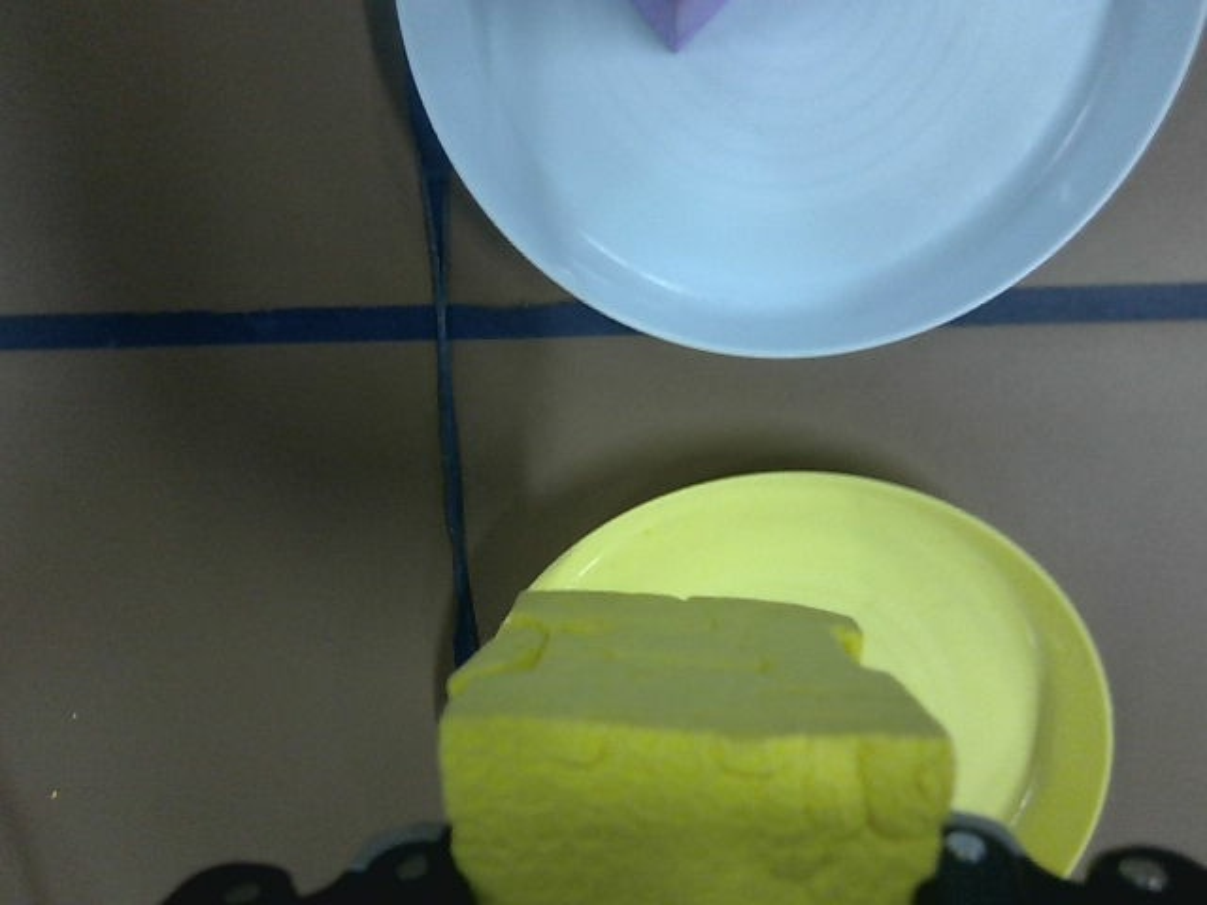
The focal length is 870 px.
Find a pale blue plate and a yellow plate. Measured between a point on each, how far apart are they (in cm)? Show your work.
Pale blue plate: pixel (791, 187), depth ≈ 22.9 cm
Yellow plate: pixel (942, 625), depth ≈ 26.3 cm
Difference across the image ≈ 13.3 cm
Depth difference = 26.3 - 22.9 = 3.4 cm
Distance = √(difference across the image² + depth difference²) = √(13.3² + 3.4²) = 13.7 cm
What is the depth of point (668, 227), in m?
0.232
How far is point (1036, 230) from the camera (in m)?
0.220
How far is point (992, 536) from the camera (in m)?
0.246
